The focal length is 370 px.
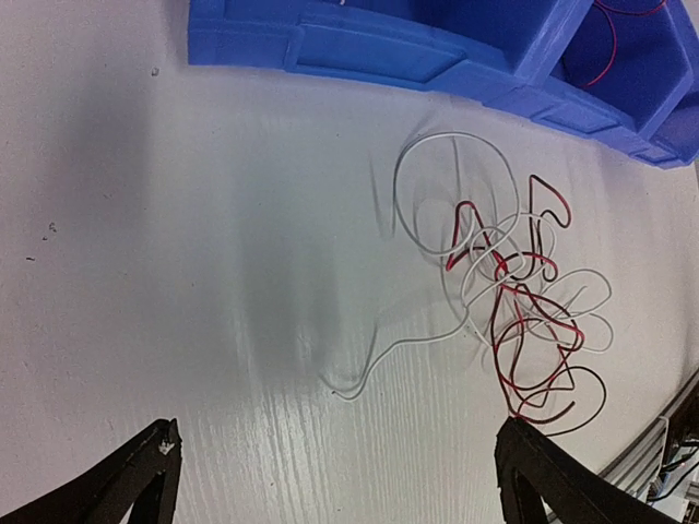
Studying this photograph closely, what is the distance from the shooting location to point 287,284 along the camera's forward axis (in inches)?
6.45

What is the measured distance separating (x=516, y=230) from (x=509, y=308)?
0.162 feet

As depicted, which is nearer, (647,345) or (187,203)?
(187,203)

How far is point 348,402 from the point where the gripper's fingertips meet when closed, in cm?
8.1

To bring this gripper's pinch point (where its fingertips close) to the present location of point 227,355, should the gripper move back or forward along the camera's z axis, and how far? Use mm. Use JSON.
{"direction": "forward", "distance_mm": 59}

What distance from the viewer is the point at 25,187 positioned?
121 millimetres

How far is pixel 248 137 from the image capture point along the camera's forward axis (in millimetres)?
160

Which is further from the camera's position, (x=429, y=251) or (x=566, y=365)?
(x=566, y=365)

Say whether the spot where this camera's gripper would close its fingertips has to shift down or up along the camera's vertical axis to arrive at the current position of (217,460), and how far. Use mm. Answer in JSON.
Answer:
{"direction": "down", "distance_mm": 41}

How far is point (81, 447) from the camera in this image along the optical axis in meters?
0.123

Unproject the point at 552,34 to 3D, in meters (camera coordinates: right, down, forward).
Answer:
(0.096, -0.099, 0.127)

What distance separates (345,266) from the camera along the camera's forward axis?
17.5 centimetres

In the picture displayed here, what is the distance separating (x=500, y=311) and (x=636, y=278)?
0.698ft

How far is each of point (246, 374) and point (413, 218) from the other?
11.2cm

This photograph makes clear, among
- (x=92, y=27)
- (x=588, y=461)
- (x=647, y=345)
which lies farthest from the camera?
(x=647, y=345)

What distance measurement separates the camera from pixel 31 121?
0.122 m

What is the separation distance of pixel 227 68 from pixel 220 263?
0.306 feet

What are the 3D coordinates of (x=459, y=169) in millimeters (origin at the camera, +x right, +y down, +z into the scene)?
(70, -50, 204)

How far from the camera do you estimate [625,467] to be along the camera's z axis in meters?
0.269

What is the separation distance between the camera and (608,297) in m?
0.263

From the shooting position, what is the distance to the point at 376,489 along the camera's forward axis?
174 mm

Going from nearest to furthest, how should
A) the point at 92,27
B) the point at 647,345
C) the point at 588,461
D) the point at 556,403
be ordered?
the point at 92,27 → the point at 556,403 → the point at 588,461 → the point at 647,345

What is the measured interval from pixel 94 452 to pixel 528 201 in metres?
0.285

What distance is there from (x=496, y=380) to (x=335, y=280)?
0.124 m

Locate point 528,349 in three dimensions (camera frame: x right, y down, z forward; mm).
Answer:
(125, 62, 219)

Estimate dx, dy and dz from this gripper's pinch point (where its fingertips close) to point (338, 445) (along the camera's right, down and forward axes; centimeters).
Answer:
(0.0, 4.1, 7.5)
